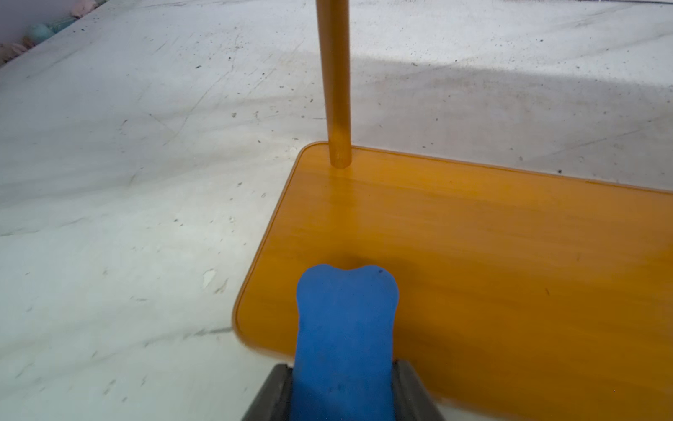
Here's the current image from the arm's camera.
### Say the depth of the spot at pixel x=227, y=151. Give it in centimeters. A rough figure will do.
It's about 23 centimeters away.

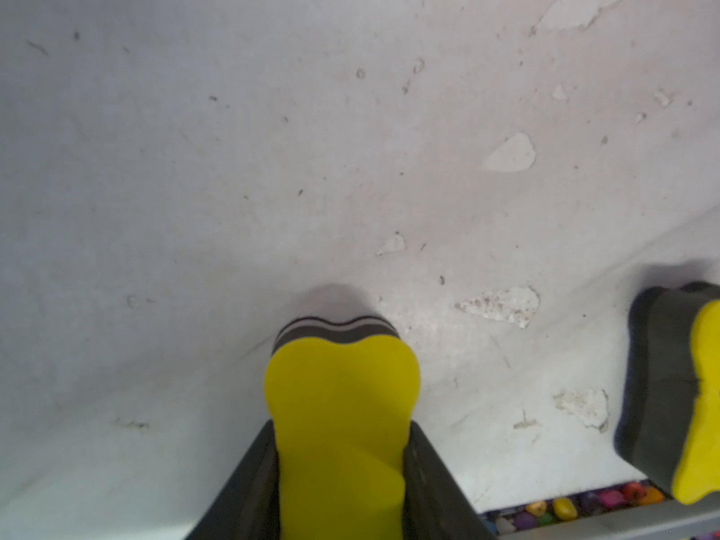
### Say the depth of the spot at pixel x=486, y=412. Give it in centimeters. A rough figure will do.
It's about 11 centimeters away.

